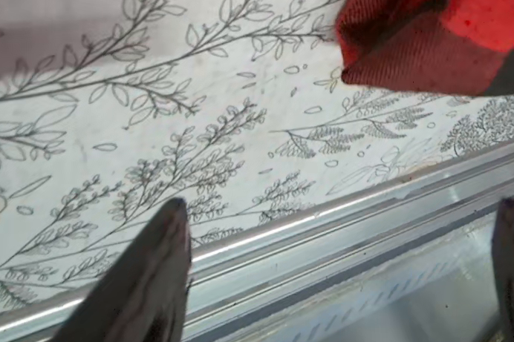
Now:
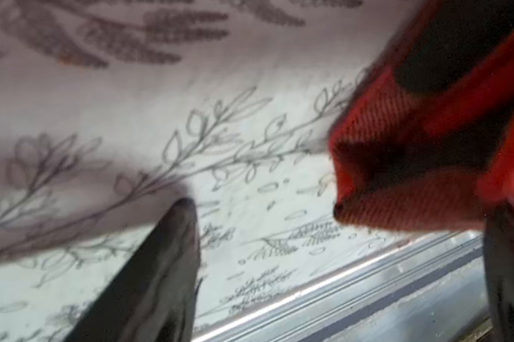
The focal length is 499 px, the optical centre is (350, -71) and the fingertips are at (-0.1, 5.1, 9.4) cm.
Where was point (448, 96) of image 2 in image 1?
out of view
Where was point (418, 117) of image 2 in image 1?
out of view
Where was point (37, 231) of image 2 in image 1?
[133, 67]
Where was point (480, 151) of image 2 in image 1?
out of view
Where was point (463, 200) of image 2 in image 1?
[433, 37]
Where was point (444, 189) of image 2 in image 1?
[419, 32]
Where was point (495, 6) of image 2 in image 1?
out of view
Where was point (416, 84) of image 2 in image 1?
out of view
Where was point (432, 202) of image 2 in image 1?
[412, 43]
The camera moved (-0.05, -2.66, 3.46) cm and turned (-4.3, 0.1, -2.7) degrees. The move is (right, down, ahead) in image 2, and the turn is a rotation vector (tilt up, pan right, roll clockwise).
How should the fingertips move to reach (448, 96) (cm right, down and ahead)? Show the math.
In image 1: out of view, so can't triangulate
Estimated depth ~ 9.3 cm
Right of the camera ~ 1.8 cm
Down from the camera ~ 2.9 cm
Offset = (right, down, depth) - fingertips = (1.8, 2.9, 9.3) - (-0.1, 5.1, 9.4) = (1.9, -2.2, -0.1) cm
Would closing now pinch that exact spot? no
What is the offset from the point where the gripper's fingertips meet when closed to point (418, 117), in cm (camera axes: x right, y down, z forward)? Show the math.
In image 1: out of view, so can't triangulate
Estimated depth ~ 9.8 cm
Right of the camera ~ 1.3 cm
Down from the camera ~ 3.5 cm
Offset = (right, down, depth) - fingertips = (1.3, 3.5, 9.8) - (-0.1, 5.1, 9.4) = (1.4, -1.6, 0.4) cm
Would closing now pinch that exact spot? maybe
